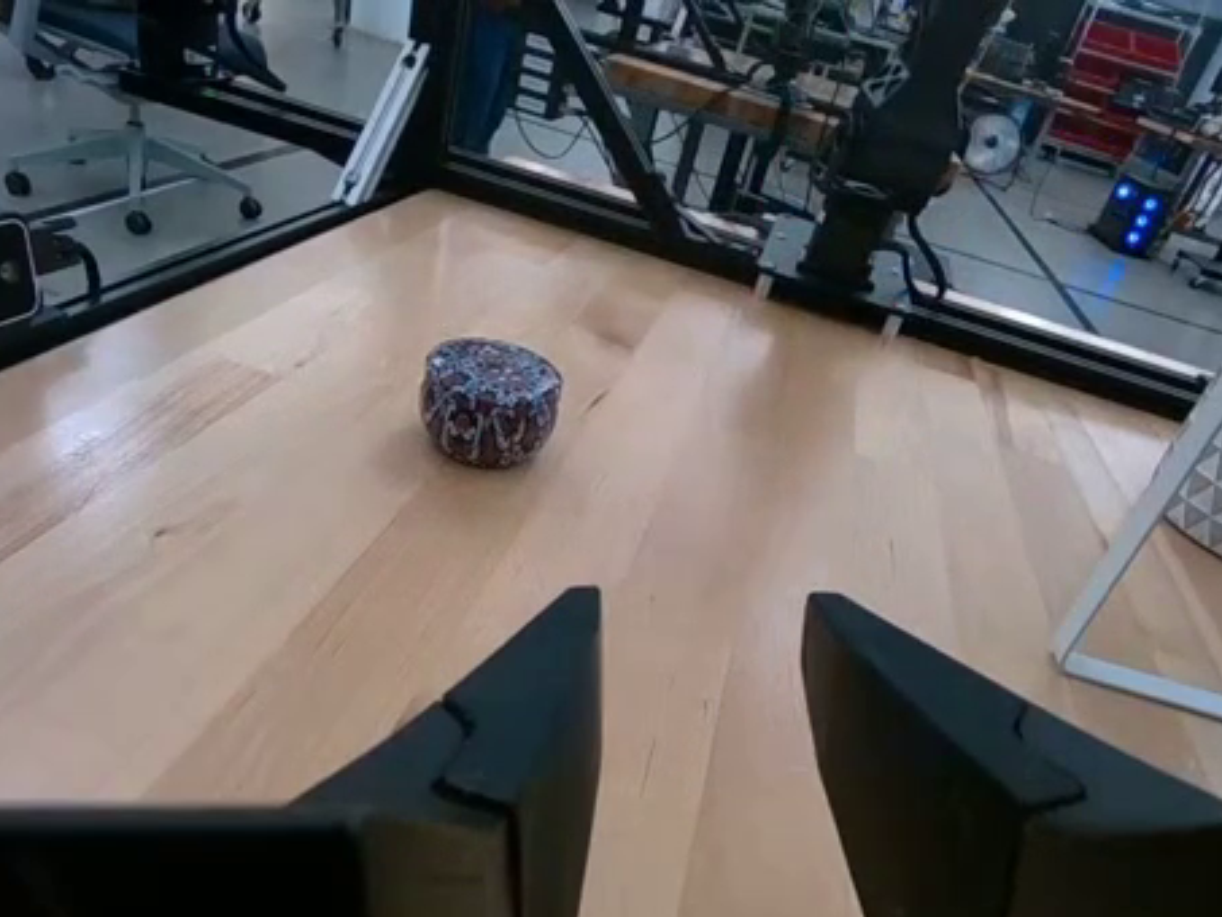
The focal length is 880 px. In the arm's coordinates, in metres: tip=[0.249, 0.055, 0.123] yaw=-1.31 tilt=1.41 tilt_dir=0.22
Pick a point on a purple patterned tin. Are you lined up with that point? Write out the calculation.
Purple patterned tin: at (492, 400)
Spot straight below the gripper: below the image
Gap right in the image ~ -0.047 m
Gap up in the image ~ 0.252 m
Image right, in the arm's axes = (cos(yaw), sin(yaw)) = (cos(-1.31), sin(-1.31)) = (0.258, -0.966)
Image up, in the arm's axes = (-sin(yaw), cos(yaw)) = (0.966, 0.258)
Move = gap right * image right + gap up * image up = -0.047 * (0.258, -0.966) + 0.252 * (0.966, 0.258) = (0.231, 0.110) m
New position = tip + move = (0.249, 0.055) + (0.231, 0.110) = (0.480, 0.165) m
Distance to move = sqrt(0.231**2 + 0.110**2) = 0.256 m
Lined up (within 0.02 m)? 0.256 >= 0.02, so no
